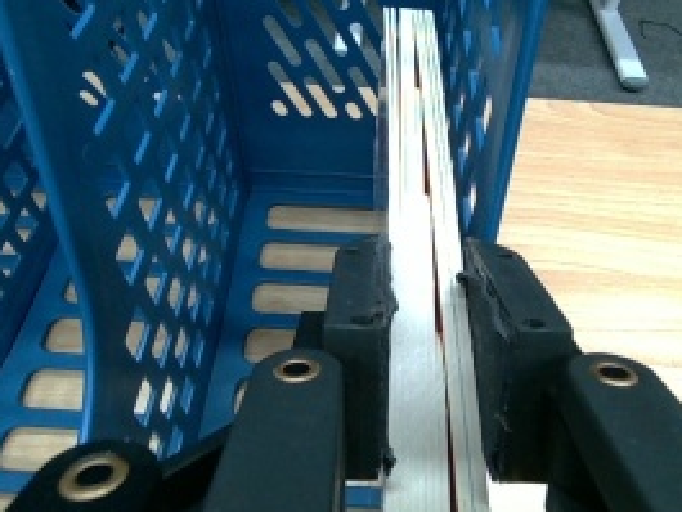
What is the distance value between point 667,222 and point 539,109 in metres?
0.102

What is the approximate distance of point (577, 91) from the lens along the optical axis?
1304 millimetres

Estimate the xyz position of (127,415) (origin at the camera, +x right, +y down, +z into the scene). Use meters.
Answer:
(-0.053, 0.040, 0.141)

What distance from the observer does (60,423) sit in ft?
0.703

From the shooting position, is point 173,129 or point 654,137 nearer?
point 173,129

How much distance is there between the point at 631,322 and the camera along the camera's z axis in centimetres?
24.4

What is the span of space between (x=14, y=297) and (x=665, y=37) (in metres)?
1.688

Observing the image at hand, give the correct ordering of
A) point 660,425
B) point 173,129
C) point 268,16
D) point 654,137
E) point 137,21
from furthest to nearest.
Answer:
point 654,137 → point 268,16 → point 173,129 → point 137,21 → point 660,425

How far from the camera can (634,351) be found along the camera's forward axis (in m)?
0.234

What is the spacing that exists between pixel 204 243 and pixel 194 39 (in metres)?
0.068

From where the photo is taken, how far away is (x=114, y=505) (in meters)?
0.056

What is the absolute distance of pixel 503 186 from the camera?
10.1cm

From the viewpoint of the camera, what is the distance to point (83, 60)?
11.4 cm

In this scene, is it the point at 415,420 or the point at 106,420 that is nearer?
the point at 415,420

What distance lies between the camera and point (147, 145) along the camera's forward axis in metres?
0.148

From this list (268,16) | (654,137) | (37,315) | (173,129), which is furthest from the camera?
(654,137)

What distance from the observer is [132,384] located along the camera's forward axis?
0.144 meters

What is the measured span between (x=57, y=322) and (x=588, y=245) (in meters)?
0.245

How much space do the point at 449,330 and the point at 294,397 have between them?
34 millimetres

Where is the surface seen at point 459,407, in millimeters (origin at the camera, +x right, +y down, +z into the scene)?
(18, 23, 83)

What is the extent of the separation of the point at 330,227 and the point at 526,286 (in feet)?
0.634

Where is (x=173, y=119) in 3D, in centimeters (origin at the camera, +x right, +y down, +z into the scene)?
(-4.8, -4.0, 16.7)

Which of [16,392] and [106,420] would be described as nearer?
[106,420]
